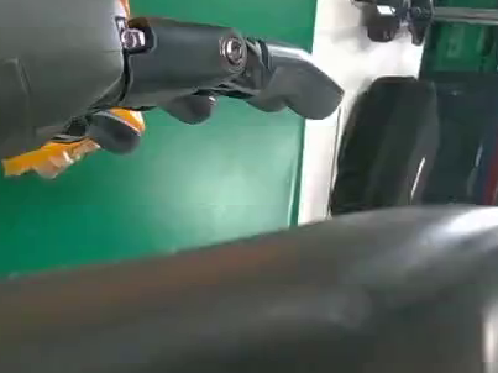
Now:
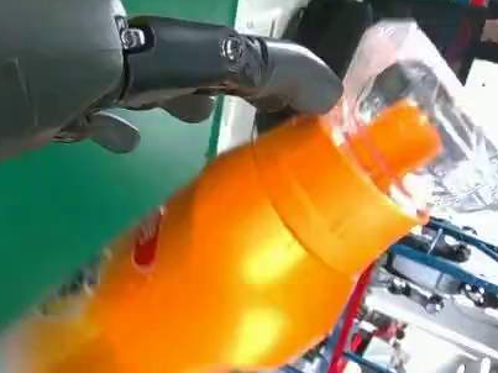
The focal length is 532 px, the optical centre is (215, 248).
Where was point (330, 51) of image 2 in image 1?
[400, 130]
